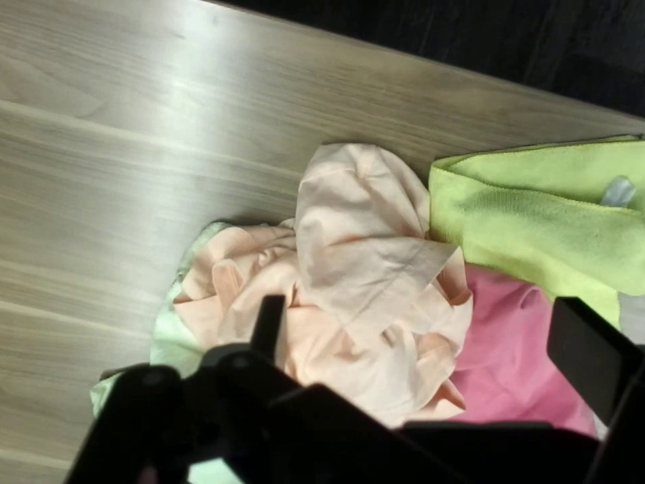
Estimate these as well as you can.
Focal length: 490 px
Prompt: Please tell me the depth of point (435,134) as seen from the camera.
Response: 389 millimetres

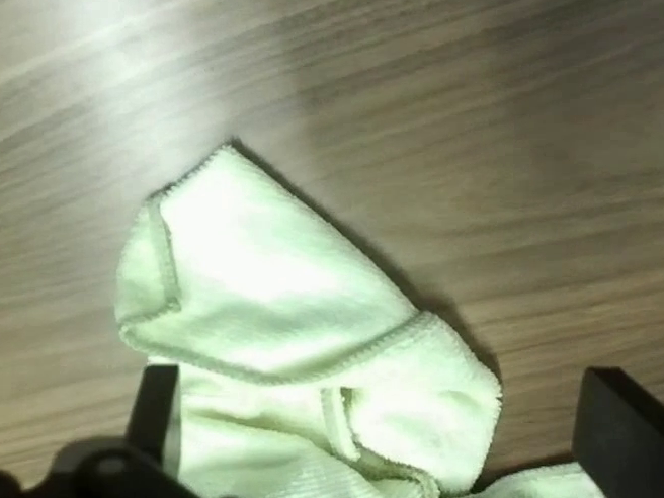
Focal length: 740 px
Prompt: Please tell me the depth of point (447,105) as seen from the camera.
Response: 281 millimetres

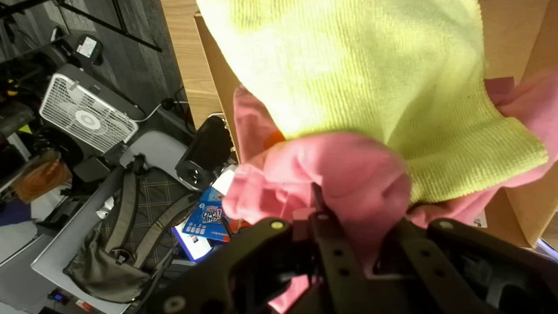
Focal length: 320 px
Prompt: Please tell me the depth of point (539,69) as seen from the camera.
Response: 499 millimetres

